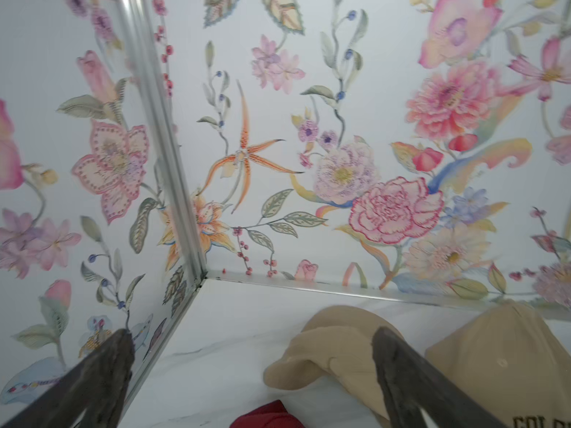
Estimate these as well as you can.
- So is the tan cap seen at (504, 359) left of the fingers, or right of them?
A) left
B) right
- B) right
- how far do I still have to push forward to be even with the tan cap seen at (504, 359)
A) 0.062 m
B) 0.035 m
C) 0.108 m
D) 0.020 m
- C) 0.108 m
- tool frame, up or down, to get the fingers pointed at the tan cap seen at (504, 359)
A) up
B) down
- B) down
